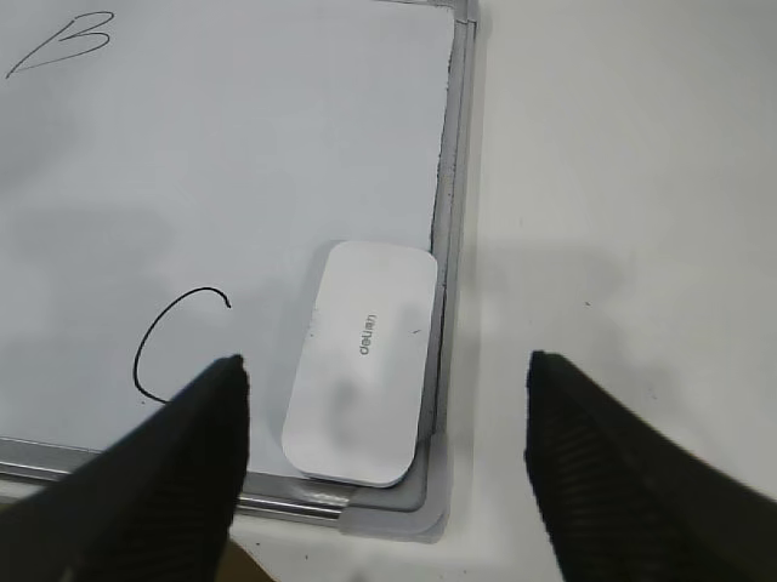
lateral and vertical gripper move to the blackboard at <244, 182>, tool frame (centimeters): 9 to the left, then 4 down
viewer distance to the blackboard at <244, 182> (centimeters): 40
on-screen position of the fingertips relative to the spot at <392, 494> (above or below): above
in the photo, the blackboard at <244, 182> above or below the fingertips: above
